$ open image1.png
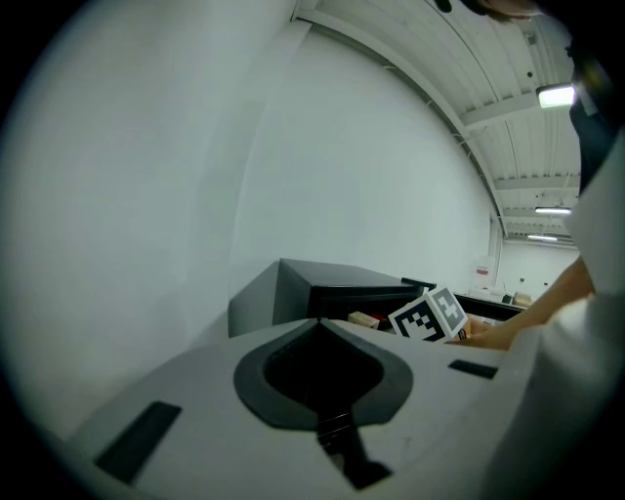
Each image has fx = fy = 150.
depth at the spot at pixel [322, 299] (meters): 0.255
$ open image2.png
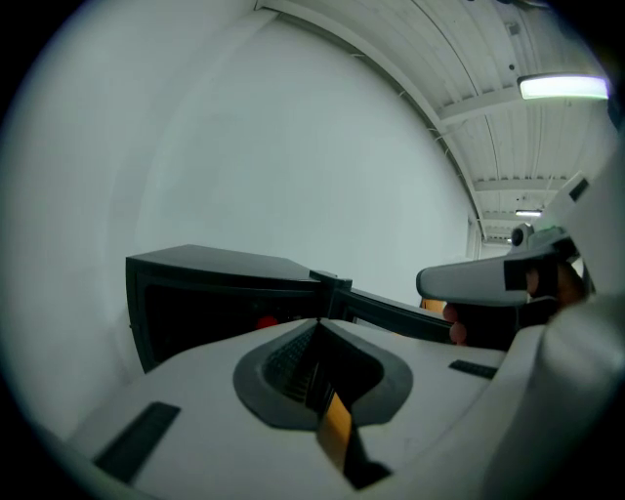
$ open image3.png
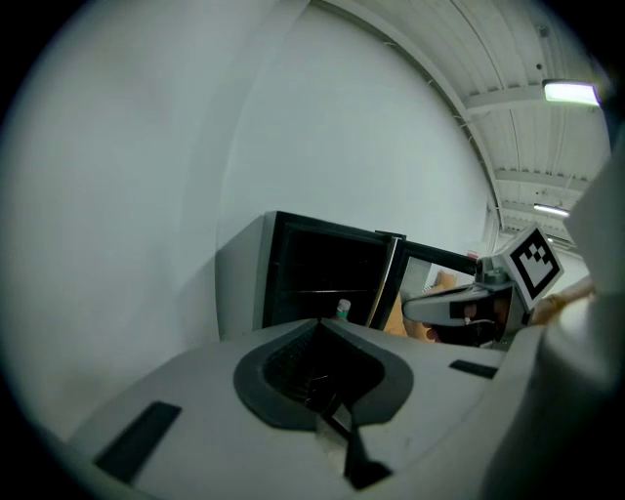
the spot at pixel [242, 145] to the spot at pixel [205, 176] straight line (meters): 0.198
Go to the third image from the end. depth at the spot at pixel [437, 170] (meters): 0.970
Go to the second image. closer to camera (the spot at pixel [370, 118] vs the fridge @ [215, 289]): fridge @ [215, 289]
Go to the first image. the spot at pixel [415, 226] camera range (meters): 0.864
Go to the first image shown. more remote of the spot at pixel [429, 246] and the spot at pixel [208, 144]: spot at pixel [429, 246]
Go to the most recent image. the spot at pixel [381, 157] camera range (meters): 0.749
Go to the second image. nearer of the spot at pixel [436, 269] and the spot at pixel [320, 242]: spot at pixel [436, 269]
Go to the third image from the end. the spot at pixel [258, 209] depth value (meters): 0.520
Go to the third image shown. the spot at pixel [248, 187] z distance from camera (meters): 0.547
